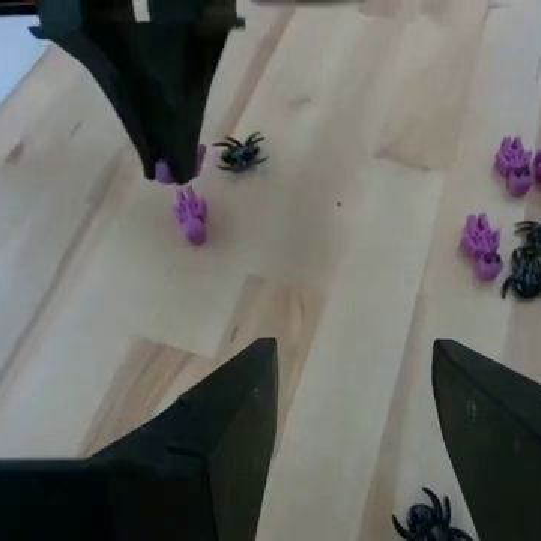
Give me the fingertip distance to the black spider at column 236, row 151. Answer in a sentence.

Right now, the black spider at column 236, row 151 is 8.3 in from the gripper tips.

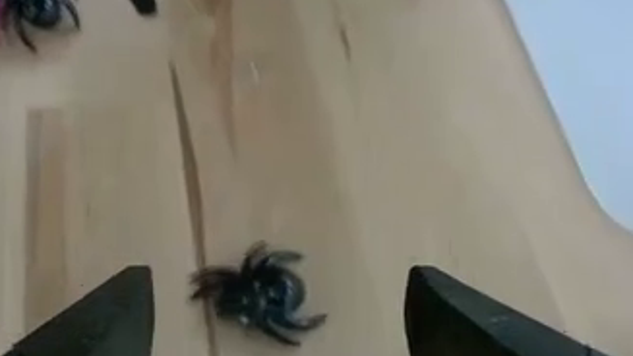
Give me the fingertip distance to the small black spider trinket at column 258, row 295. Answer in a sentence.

Right now, the small black spider trinket at column 258, row 295 is 1.8 in from the gripper tips.

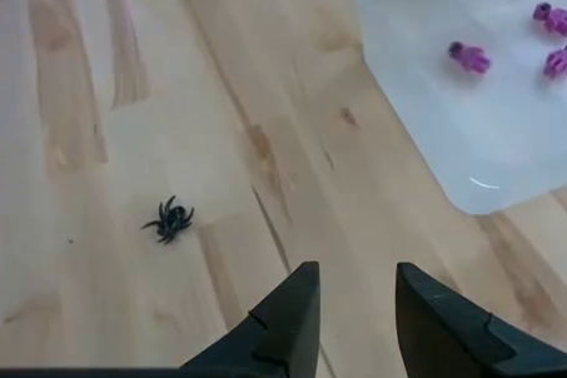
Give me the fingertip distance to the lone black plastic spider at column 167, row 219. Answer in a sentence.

Right now, the lone black plastic spider at column 167, row 219 is 7.5 in from the gripper tips.

